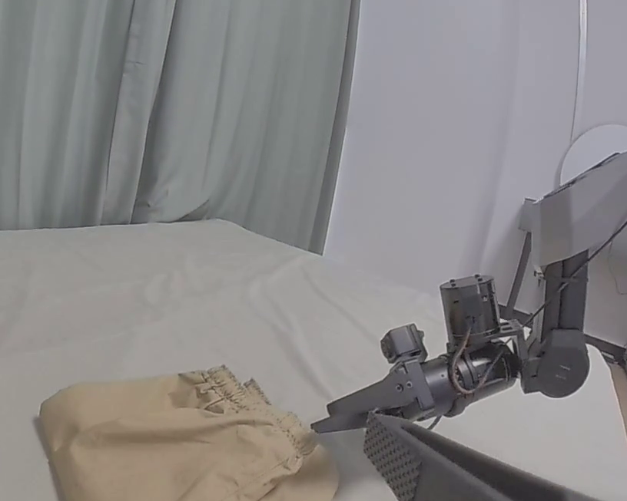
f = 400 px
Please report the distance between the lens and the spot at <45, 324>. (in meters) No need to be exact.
Around 0.52 meters.
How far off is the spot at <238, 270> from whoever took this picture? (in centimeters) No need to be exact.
It's about 106 centimeters away.
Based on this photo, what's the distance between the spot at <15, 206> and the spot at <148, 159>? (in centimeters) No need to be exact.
Close to 53 centimeters.
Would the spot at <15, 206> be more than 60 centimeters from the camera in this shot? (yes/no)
Yes.
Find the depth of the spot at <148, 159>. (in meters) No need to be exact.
It's about 1.34 meters away.
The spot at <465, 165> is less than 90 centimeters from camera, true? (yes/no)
No.
